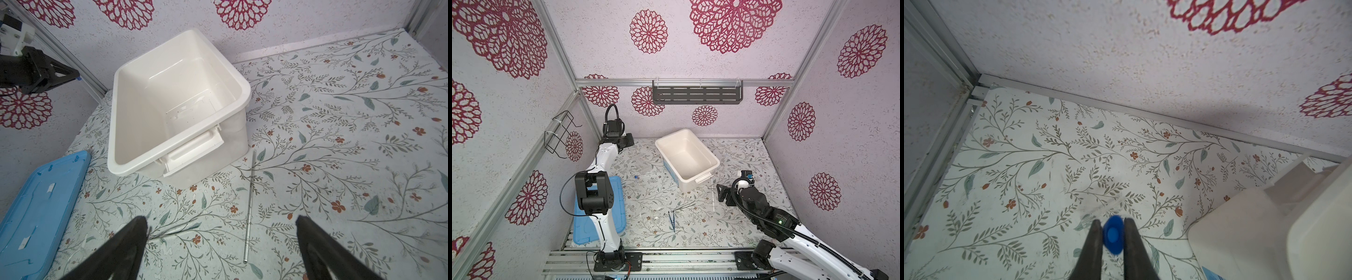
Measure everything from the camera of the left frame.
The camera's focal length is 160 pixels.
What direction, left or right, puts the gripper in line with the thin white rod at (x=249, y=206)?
Should be right.
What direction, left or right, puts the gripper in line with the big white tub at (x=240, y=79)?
Should be right.
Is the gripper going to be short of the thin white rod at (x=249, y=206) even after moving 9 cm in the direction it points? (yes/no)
yes
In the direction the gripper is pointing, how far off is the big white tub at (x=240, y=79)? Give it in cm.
Roughly 19 cm ahead of the tips.
